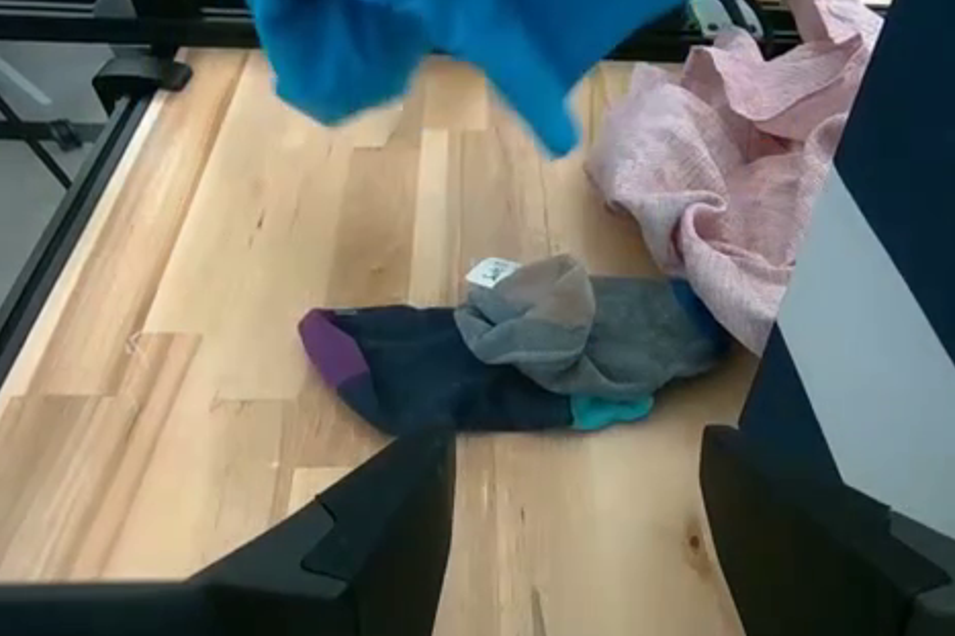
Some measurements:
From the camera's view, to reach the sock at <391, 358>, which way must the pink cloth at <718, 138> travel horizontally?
Left.

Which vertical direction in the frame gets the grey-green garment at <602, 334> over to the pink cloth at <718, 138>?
Up.

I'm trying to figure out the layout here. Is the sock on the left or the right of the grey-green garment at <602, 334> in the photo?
Left.

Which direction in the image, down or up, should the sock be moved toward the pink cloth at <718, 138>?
Up.

